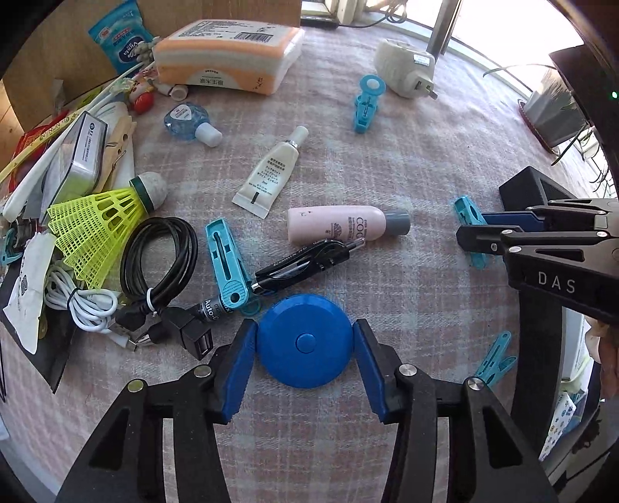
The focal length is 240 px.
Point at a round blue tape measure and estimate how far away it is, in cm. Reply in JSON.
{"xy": [306, 341], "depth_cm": 10.4}
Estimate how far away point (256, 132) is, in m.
0.14
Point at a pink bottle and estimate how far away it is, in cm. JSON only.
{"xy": [341, 226], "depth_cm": 11.7}
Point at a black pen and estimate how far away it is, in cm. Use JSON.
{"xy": [306, 259], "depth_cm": 11.3}
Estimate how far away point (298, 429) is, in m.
0.11
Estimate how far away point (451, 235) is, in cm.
14.1
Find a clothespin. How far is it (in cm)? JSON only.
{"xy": [466, 211], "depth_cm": 13.5}
